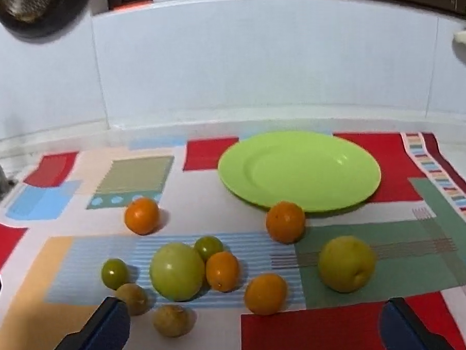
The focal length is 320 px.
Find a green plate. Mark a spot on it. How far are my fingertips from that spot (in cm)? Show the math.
Where the fingertips would meet: at (257, 293), depth ≈ 12.9 cm
Green plate: at (316, 171), depth ≈ 43.2 cm
Ahead = object depth − fingertip depth = 43.2 − 12.9 = 30.3 cm
Right of the fingertips ≈ 8.5 cm
Down from the fingertips ≈ -8.4 cm
Distance = √(ahead² + right² + down²) = √(30.3² + 8.5² + (-8.4)²) = 32.6 cm
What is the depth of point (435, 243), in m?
0.31
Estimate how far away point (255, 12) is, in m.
0.42
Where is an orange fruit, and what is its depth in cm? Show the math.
Position in the image: (265, 294)
Edges: (244, 294), (287, 294)
Size in the image = 287 − 244 = 43 px
Real size ≈ 3.3 cm
Distance = focal length × real size ÷ size in the image = 320 × 3.3 ÷ 43 = 24.6 cm
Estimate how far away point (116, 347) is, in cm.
9.5
